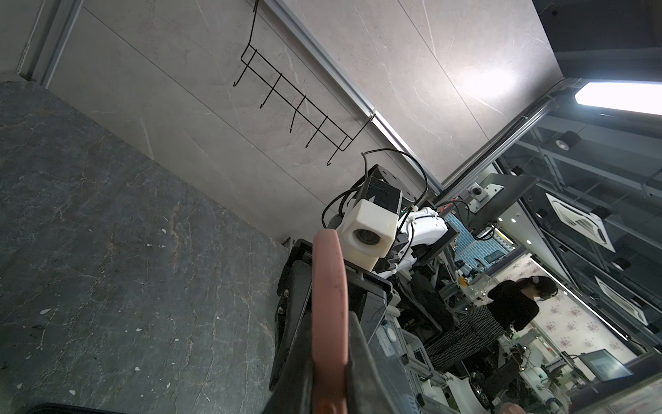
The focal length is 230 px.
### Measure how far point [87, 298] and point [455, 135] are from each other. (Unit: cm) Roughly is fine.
89cm.

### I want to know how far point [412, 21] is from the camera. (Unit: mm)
579mm.

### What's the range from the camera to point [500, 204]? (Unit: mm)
674mm.

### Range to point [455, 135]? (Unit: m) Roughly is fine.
0.72m.

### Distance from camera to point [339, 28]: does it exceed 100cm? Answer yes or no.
No.

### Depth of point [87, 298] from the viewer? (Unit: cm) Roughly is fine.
33cm.

